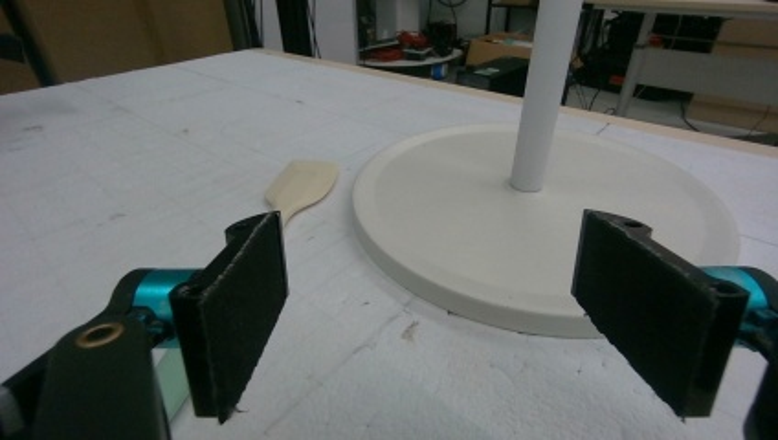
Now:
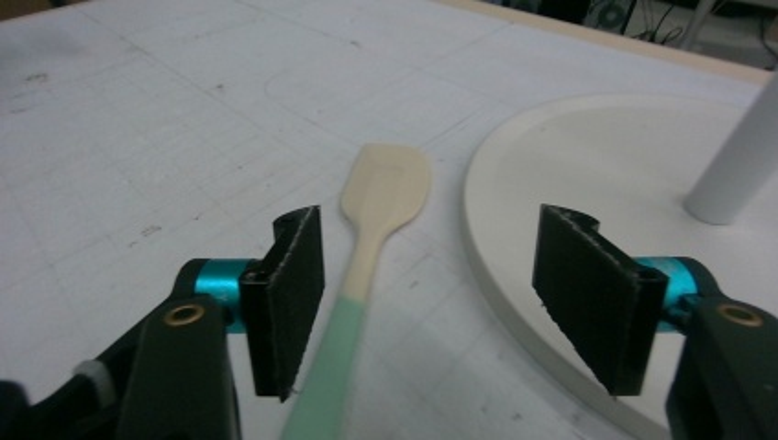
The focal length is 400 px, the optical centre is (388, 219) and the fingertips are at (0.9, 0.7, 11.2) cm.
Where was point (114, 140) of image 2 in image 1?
[94, 165]
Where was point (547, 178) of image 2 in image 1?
[420, 173]
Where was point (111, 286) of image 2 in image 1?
[80, 249]
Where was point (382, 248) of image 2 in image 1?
[291, 219]
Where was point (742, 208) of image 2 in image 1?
[541, 175]
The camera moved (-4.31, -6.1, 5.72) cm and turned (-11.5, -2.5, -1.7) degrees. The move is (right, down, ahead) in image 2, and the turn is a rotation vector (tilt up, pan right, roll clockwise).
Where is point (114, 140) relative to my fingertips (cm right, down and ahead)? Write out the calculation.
Match in image 1: (94, 165)
Lens distortion: small
With the camera's turn undone = (94, 165) rotated by (11.5, 2.5, 1.7) degrees = (109, 74)
Shift in y = 74 - 140 = -66 px
Pixels from centre = 74 - 219 = -145 px
Depth = (focal length * move down - pixels from centre * move ahead) / shift = (400 * (-6.1) - (-145) * 5.72) / (-66) = (-2440 - (-829.4)) / (-66) = -1610.6 / (-66) = 24.4 cm
Right of the camera ≈ -16.9 cm
Down from the camera ≈ -4.9 cm
Offset = (right, down, depth) - fingertips = (-16.9, -4.9, 24.4) - (0.9, 0.7, 11.2) = (-17.8, -5.6, 13.2) cm
Between the fingers? no
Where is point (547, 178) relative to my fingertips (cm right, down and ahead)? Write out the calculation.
Match in image 1: (420, 173)
Lens distortion: small
With the camera's turn undone = (420, 173) rotated by (11.5, 2.5, 1.7) degrees = (442, 89)
Shift in x = 442 - 547 = -105 px
Pixels from centre = 442 - 388 = 54 px
Depth = (focal length * move right - pixels from centre * move ahead) / shift = (400 * (-4.31) - 54 * 5.72) / (-105) = (-1724 - 308.88) / (-105) = -2032.88 / (-105) = 19.4 cm
Right of the camera = (x - centre x) * depth / focal length = (547 - 388) * 19.4 / 400 = 7.7 cm
Down from the camera = (y - centre y) * depth / focal length = (178 - 219) * 19.4 / 400 = -2.0 cm
Offset = (right, down, depth) - fingertips = (7.7, -2.0, 19.4) - (0.9, 0.7, 11.2) = (6.8, -2.7, 8.2) cm
Between the fingers? no
